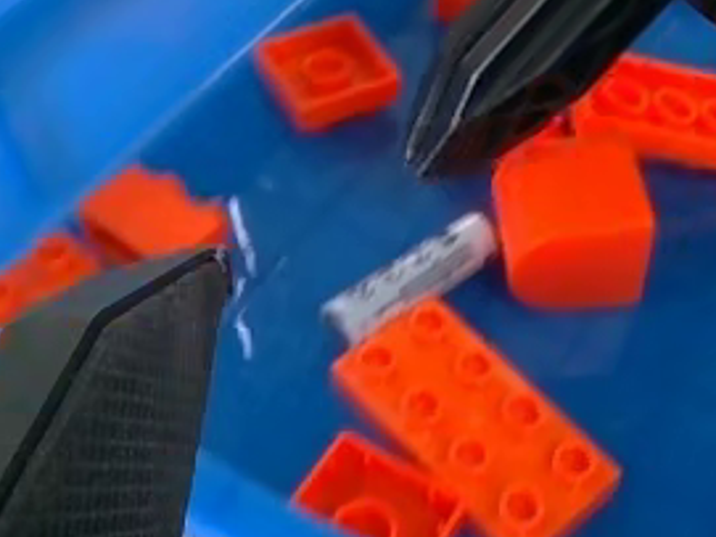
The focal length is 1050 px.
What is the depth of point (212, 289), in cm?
9.7
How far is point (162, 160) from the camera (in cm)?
26.8
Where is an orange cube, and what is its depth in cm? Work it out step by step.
Pixel: (577, 215)
Opposite edges: (573, 141), (573, 308)
Apparent size = 308 - 141 = 167 px
Real size ≈ 4.0 cm
Depth = focal length × real size / apparent size = 1050 × 4.0 / 167 = 25.1 cm
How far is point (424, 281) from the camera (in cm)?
24.0
